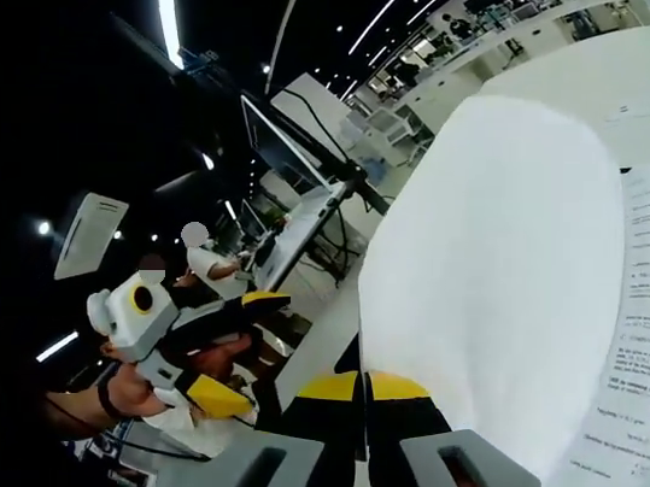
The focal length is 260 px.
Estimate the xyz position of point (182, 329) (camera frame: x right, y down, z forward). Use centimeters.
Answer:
(-14.8, 8.3, 22.1)

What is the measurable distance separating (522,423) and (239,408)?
182 millimetres

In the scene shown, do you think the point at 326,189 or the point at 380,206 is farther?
the point at 380,206

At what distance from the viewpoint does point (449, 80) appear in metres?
1.807

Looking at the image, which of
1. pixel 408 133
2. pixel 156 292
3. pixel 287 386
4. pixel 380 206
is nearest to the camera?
pixel 156 292

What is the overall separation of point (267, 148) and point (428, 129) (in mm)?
2779

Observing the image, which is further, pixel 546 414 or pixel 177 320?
pixel 177 320

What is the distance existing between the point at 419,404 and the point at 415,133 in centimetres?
319.4

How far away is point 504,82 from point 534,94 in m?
0.276

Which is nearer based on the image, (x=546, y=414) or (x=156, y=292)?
(x=546, y=414)

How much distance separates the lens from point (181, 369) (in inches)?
6.28

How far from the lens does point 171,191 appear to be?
4.688 feet

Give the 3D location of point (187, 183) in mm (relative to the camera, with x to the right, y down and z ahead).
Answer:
(-919, -405, 1491)

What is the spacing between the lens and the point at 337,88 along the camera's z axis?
469.7 cm

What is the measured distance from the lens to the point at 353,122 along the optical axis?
11.364 ft

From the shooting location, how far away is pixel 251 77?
3410 mm

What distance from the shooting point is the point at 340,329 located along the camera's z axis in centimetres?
37.9

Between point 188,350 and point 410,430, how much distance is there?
0.801ft

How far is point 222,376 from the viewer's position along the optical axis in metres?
0.236

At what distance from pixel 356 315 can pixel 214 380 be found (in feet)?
0.847

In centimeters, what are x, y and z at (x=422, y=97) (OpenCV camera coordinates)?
(95.5, -156.1, 221.1)

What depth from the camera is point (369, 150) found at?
3740mm

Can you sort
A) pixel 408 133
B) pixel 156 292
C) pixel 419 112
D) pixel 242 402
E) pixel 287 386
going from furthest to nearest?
1. pixel 408 133
2. pixel 419 112
3. pixel 287 386
4. pixel 156 292
5. pixel 242 402
